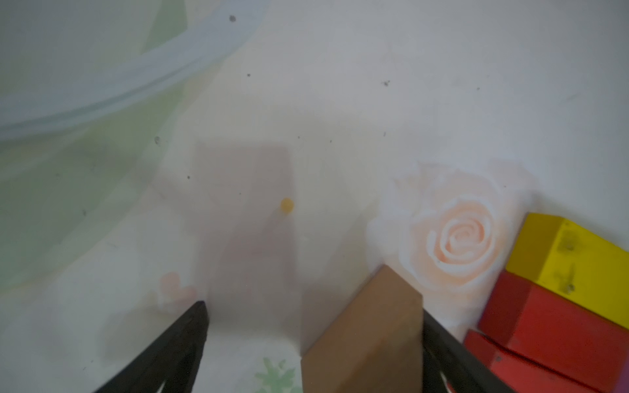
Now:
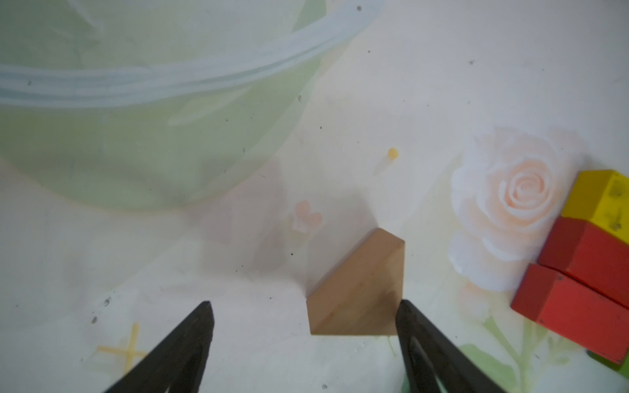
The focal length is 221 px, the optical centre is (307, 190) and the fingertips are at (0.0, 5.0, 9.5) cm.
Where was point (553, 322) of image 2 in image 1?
out of view
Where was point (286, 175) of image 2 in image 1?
[145, 241]
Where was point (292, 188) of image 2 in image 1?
[154, 257]
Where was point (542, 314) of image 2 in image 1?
out of view
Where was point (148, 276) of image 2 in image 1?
out of view
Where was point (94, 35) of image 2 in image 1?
out of view
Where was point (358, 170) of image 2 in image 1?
[243, 229]
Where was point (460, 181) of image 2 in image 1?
[377, 233]
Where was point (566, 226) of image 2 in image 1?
[510, 285]
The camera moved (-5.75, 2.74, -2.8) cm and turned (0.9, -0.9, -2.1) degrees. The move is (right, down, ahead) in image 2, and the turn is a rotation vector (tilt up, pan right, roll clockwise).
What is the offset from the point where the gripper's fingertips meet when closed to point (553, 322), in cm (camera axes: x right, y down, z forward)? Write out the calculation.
Match in image 1: out of view, so can't triangulate
Estimated depth ≈ 12.2 cm
Right of the camera ≈ 13.6 cm
Down from the camera ≈ 6.9 cm
Offset = (right, down, depth) − fingertips = (13.6, 6.9, 12.2) − (0.0, 5.0, 9.5) = (13.6, 1.9, 2.7) cm
Between the fingers? no
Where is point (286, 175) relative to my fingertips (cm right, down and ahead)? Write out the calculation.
Match in image 1: (145, 241)
Lens distortion: small
With the camera's turn undone = (145, 241) rotated by (-0.9, 0.9, 2.1) degrees = (148, 238)
Shift in x = 148 − 286 = -138 px
Pixels from centre = 148 − 307 = -159 px
Depth = (focal length × move right − pixels from centre × move ahead) ÷ shift = (221 × (-5.75) − (-159) × (-2.8)) ÷ (-138) = (-1270.75 − 445.2) ÷ (-138) = -1715.95 ÷ (-138) = 12.4 cm
Right of the camera = (x − centre x) × depth ÷ focal length = (286 − 307) × 12.4 ÷ 221 = -1.2 cm
Down from the camera = (y − centre y) × depth ÷ focal length = (175 − 190) × 12.4 ÷ 221 = -0.8 cm
Offset = (right, down, depth) − fingertips = (-1.2, -0.8, 12.4) − (0.0, 5.0, 9.5) = (-1.2, -5.8, 2.9) cm
Between the fingers? no
